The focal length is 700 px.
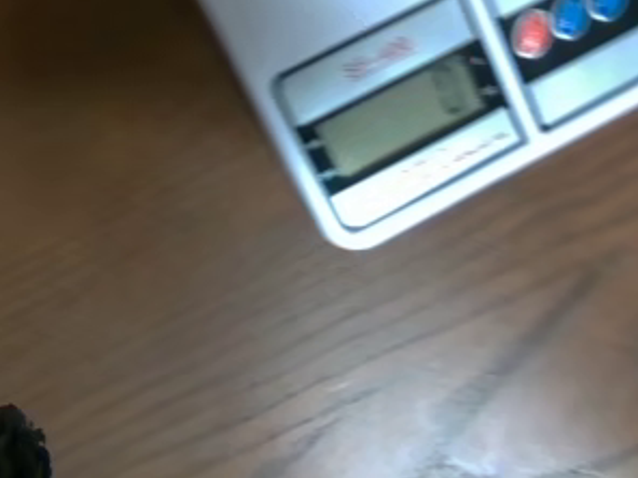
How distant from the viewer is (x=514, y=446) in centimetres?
25.1

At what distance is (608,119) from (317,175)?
0.110 meters

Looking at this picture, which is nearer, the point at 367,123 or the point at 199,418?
the point at 367,123

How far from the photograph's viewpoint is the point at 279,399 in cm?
24.3

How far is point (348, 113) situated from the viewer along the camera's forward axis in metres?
0.217

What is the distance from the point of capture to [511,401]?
0.250 m

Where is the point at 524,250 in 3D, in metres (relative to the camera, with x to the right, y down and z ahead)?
(0.074, 0.004, 0.246)

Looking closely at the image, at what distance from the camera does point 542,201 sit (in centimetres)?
24.5

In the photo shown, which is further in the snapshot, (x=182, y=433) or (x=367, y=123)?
(x=182, y=433)

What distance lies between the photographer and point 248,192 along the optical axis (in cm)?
23.7

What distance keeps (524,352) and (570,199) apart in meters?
0.057

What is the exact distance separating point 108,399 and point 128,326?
0.083 feet

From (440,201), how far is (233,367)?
0.089 m

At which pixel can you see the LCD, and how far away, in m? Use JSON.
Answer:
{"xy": [399, 115], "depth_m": 0.220}

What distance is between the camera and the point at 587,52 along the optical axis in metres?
0.224

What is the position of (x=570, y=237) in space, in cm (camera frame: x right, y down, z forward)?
(9.1, 0.0, 24.7)

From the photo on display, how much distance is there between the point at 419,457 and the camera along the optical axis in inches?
9.80
